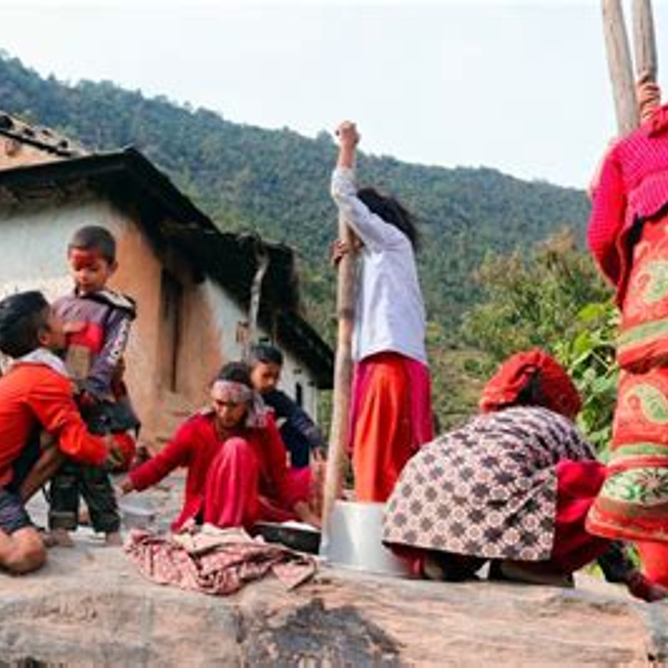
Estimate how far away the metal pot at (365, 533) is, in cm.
407.8
